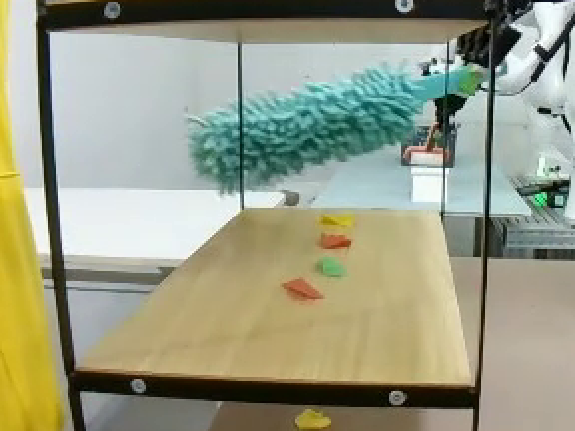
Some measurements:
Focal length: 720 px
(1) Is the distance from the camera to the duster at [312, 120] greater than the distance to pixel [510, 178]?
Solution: No.
